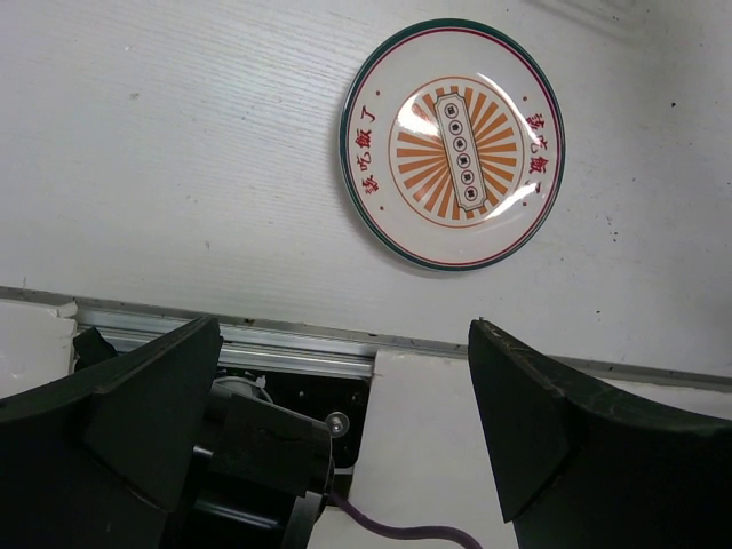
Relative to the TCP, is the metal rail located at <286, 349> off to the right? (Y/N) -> N
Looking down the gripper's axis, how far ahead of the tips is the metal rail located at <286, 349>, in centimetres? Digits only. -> 8.6
